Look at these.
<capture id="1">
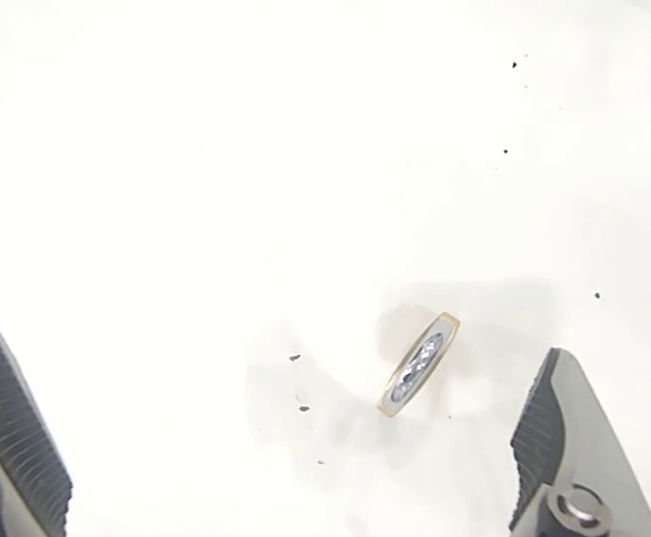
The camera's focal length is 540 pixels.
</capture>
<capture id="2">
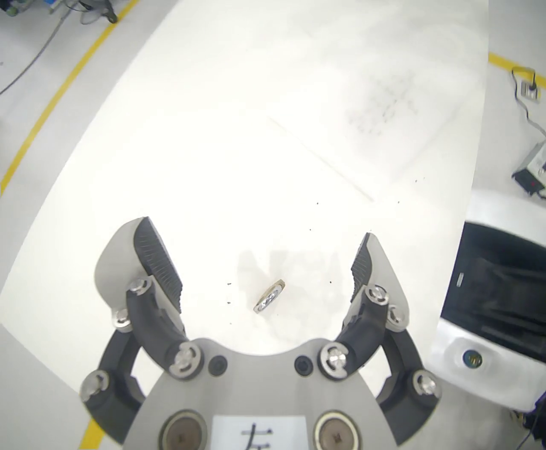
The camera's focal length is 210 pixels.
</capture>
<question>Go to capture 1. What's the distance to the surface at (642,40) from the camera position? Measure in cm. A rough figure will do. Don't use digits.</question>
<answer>Twenty-three centimetres.</answer>
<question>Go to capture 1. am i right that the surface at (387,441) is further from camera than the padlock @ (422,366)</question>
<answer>Yep.</answer>
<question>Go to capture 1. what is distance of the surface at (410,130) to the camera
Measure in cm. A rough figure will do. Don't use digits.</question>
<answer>Twenty-four centimetres.</answer>
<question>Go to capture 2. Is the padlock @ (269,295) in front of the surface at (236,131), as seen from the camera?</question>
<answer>Yep.</answer>
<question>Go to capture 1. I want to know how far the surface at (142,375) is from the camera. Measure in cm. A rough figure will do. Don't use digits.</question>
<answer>Twenty-five centimetres.</answer>
